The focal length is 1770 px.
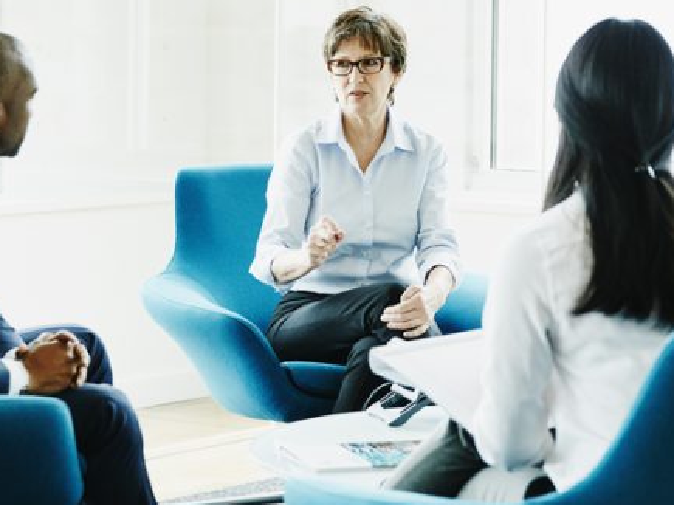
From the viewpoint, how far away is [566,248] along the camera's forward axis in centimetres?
237

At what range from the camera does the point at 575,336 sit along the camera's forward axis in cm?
237

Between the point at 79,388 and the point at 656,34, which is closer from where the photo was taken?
the point at 656,34

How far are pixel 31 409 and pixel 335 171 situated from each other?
158 cm

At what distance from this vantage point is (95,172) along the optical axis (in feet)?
18.7

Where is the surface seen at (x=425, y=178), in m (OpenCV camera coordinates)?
(0.22, -0.18, 4.42)

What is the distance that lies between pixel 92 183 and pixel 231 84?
622mm

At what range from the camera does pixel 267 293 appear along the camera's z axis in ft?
15.1

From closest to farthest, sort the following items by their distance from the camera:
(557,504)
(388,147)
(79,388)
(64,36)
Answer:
1. (557,504)
2. (79,388)
3. (388,147)
4. (64,36)

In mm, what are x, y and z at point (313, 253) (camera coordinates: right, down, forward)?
(-53, 2, 4081)

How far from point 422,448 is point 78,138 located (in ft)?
10.4

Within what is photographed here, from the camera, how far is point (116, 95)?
5730mm

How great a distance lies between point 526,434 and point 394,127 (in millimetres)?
2064

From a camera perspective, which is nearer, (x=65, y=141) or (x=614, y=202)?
(x=614, y=202)

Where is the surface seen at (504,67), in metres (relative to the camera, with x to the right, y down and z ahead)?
(0.57, -0.64, 6.07)

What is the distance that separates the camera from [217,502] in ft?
14.1

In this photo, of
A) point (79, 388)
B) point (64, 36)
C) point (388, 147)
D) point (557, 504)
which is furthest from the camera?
point (64, 36)

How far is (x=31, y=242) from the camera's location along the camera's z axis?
5.51m

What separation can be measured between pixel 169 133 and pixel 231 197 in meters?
1.40

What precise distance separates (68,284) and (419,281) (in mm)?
1651

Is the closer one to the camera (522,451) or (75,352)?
(522,451)

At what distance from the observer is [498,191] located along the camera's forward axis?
6.06m

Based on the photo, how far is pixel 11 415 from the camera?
2929 millimetres
